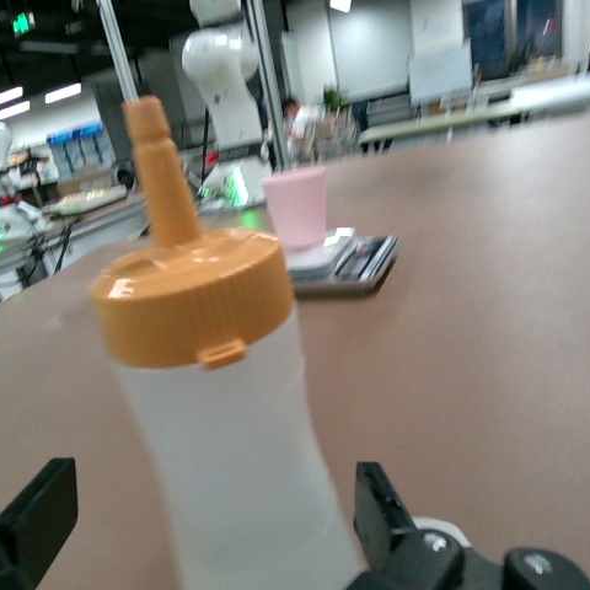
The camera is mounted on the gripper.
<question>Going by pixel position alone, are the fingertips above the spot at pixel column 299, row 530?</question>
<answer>yes</answer>
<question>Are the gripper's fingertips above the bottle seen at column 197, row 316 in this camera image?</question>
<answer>no</answer>
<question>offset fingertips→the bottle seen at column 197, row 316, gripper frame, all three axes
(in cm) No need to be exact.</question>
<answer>left by 0, up by 6, back by 5</answer>
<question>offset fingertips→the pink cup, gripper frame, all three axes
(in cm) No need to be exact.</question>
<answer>right by 6, up by 13, forward by 39</answer>
